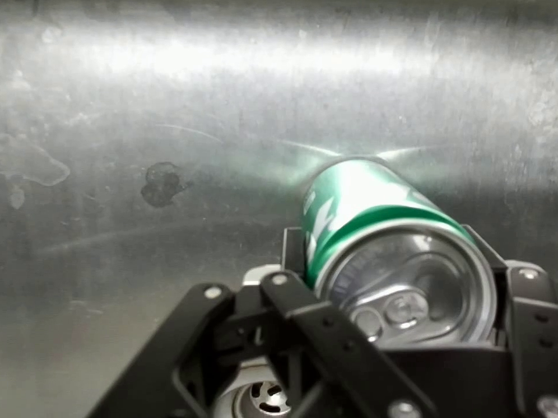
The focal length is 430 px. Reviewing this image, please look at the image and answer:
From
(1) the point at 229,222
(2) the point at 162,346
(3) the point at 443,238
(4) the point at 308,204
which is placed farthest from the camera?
(1) the point at 229,222

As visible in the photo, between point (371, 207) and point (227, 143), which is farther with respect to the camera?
point (227, 143)

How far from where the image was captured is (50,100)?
202mm

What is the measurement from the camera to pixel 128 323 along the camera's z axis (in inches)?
9.20

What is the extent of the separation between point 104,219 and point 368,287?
0.144 metres

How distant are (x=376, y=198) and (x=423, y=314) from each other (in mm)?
42

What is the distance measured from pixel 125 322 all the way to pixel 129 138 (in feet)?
0.325

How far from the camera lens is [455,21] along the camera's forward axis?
0.640 ft

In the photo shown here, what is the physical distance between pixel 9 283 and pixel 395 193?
0.635 ft

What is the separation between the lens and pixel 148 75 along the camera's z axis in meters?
0.201

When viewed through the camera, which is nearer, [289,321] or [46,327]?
[289,321]

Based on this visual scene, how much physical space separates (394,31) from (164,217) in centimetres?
14.4

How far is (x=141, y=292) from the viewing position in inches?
9.02

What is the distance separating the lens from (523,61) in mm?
199

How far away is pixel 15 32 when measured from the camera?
19.4 centimetres

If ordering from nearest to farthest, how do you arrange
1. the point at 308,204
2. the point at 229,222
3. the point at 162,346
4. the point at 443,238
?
the point at 162,346 → the point at 443,238 → the point at 308,204 → the point at 229,222

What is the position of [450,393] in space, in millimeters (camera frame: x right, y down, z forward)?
(34, 36, 83)

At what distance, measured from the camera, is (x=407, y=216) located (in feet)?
0.440

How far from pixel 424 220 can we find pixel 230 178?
11.1cm

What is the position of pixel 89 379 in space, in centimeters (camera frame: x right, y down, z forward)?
(-10.4, 9.4, 24.1)

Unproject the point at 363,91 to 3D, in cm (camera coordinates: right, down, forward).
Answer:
(4.1, -5.7, 20.4)

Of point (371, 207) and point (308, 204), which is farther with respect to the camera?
point (308, 204)

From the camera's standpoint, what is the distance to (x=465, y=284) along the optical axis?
0.133 meters
